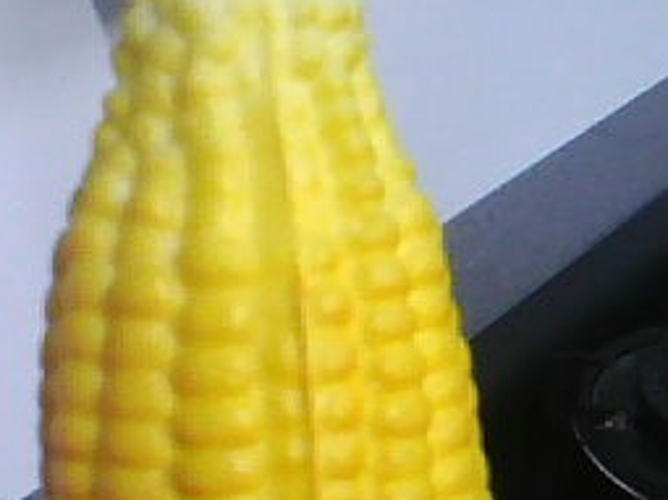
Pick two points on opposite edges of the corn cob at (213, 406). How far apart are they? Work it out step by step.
True size ≈ 3.8 cm
Edge pixels: (42, 407), (477, 405)
Apparent size = sqrt((477 - 42)^2 + (407 - 405)^2) = 435 px
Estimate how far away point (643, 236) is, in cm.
86.0
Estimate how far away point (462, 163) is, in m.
0.854
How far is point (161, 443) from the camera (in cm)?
10.3
